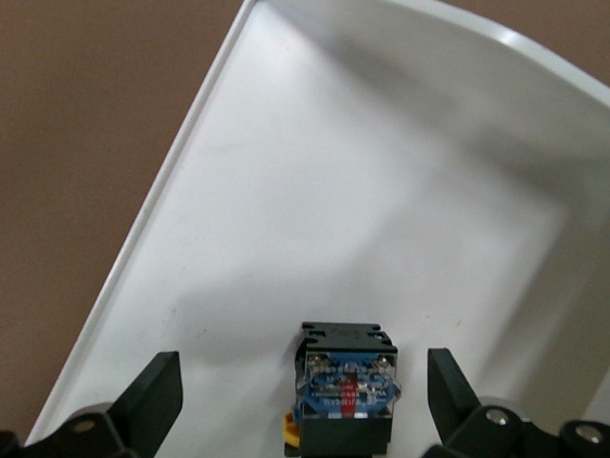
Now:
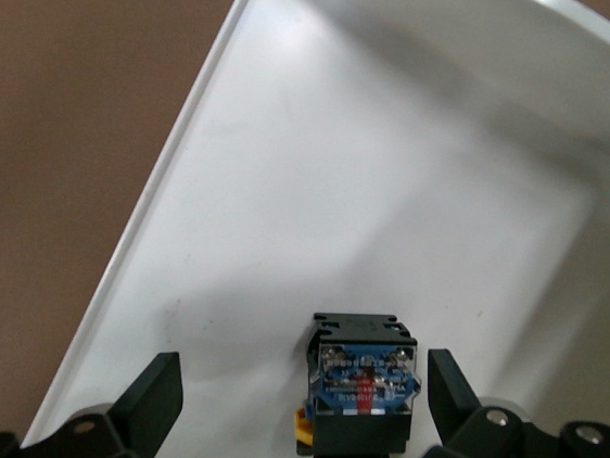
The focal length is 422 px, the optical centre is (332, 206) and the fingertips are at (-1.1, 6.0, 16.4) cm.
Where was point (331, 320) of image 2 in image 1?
[318, 329]
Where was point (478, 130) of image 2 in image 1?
[459, 151]
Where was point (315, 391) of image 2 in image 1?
[302, 397]
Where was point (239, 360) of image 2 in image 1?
[232, 365]
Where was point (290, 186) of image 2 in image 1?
[281, 202]
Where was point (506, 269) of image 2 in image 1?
[484, 280]
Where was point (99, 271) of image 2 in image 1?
[98, 281]
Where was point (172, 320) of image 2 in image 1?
[169, 328]
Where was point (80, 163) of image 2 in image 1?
[79, 177]
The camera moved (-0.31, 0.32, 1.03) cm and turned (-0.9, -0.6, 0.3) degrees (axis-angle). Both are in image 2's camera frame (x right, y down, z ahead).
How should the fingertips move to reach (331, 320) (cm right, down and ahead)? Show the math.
Match in image 1: (318, 329)
Lens distortion: small
With the camera's turn undone = (318, 329) rotated by (0.9, 0.6, -0.3) degrees = (323, 322)
Shift in x = 323 - 331 = -8 px, too small to triangulate
Depth by eye ~ 15.3 cm
Right of the camera = (x - centre x) * depth / focal length = (331 - 332) * 15.3 / 422 = 0.0 cm
Down from the camera = (y - centre y) * depth / focal length = (320 - 206) * 15.3 / 422 = 4.1 cm
From the fingertips = (right, down, depth) - fingertips = (0.0, 4.1, 15.3) - (-1.1, 6.0, 16.4) = (1.1, -1.9, -1.1) cm
Would closing now pinch that exact spot? no
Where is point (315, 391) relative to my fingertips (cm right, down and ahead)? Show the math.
Match in image 1: (302, 397)
Lens distortion: small
With the camera's turn undone = (302, 397) rotated by (0.9, 0.6, -0.3) degrees = (308, 389)
Shift in x = 308 - 315 = -7 px, too small to triangulate
Depth by eye ~ 13.7 cm
Right of the camera = (x - centre x) * depth / focal length = (315 - 332) * 13.7 / 422 = -0.6 cm
Down from the camera = (y - centre y) * depth / focal length = (391 - 206) * 13.7 / 422 = 6.0 cm
From the fingertips = (right, down, depth) - fingertips = (-0.6, 6.0, 13.7) - (-1.1, 6.0, 16.4) = (0.5, 0.0, -2.7) cm
Would closing now pinch that exact spot? maybe
